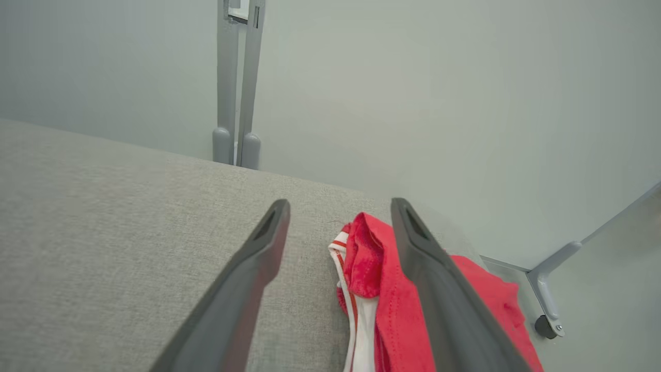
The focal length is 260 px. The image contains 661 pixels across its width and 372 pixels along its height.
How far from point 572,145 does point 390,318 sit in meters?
0.791

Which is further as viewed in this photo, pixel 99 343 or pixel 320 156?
pixel 320 156

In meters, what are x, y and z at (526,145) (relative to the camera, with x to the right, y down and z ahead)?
(0.509, -0.100, 0.645)

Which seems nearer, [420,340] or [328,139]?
[420,340]

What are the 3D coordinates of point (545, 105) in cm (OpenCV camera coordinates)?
(50.1, -18.2, 57.4)

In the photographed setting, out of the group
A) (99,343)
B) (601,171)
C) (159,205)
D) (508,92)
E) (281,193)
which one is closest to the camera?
(99,343)

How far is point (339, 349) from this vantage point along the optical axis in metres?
0.196

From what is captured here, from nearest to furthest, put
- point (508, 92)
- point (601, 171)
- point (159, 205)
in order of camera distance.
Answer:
point (159, 205), point (508, 92), point (601, 171)

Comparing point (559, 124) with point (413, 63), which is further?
point (559, 124)

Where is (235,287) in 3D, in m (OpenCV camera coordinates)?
(-0.025, 0.028, 0.068)

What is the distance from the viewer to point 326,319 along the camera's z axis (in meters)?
0.212

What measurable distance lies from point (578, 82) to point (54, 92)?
114.3 centimetres

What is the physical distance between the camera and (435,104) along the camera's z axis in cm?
58.0

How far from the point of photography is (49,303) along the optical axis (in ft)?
0.521

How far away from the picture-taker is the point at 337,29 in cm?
48.0

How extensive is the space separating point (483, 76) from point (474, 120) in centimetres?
10.3

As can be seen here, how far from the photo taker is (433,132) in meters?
0.624

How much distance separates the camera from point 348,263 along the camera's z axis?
0.629 ft

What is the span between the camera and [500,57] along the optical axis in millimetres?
512

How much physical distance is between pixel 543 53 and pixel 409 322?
62.2cm

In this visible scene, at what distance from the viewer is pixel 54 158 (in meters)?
0.254

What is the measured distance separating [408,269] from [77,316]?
0.709 ft

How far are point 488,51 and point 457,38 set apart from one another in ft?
0.244
